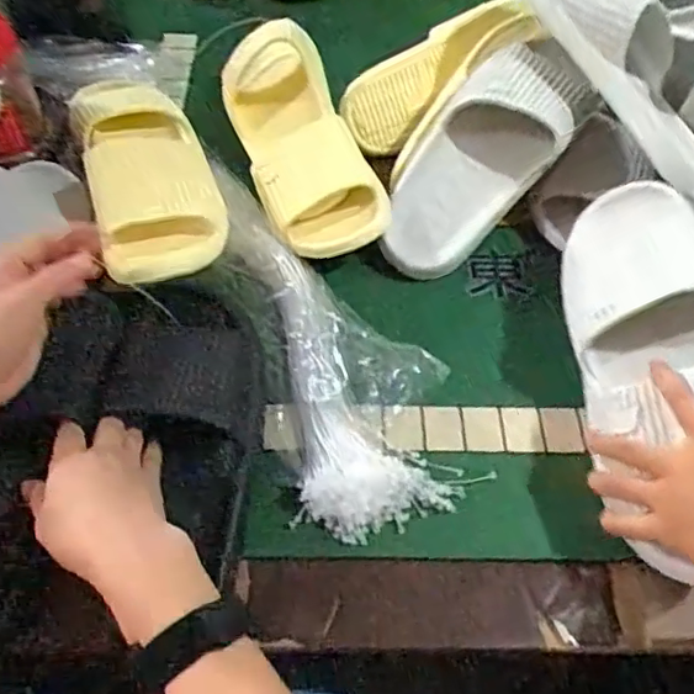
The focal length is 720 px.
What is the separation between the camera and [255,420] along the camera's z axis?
549 millimetres

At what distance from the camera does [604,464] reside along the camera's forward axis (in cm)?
49.8

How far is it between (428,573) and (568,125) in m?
0.400

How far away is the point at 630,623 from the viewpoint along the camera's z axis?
1.573ft

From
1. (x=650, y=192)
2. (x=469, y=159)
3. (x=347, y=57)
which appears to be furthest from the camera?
(x=347, y=57)

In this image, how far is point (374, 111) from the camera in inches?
28.37

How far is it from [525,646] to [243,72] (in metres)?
0.591

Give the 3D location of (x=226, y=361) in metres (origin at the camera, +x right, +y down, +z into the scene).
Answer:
(-0.093, 0.011, 0.557)

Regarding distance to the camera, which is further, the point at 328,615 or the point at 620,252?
the point at 620,252

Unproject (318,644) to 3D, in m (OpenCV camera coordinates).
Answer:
(-0.019, 0.197, 0.479)

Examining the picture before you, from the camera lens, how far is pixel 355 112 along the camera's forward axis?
71.6cm

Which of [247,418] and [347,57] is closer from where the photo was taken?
[247,418]

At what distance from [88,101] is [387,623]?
0.574 meters

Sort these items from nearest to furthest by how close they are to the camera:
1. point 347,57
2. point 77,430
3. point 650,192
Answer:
1. point 77,430
2. point 650,192
3. point 347,57

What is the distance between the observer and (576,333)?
540mm

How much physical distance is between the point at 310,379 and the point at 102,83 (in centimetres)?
42.6

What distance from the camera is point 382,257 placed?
2.078 ft

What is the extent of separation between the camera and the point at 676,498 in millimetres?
443

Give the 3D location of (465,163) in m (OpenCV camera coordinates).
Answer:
(0.105, -0.163, 0.641)

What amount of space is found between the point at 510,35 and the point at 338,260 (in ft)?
0.952

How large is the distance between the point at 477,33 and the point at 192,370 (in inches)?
17.02

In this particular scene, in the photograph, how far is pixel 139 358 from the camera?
0.514 m

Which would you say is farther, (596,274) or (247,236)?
(247,236)
